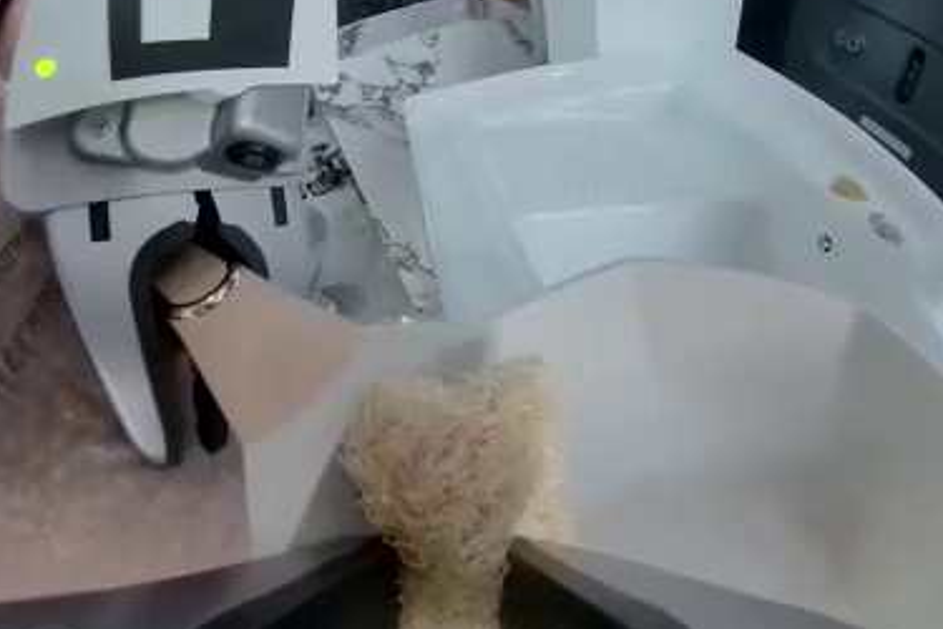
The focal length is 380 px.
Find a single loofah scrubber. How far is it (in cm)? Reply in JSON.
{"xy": [451, 456], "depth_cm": 9.5}
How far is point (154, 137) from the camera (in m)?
0.079
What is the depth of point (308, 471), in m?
0.106
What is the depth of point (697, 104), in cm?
37.6
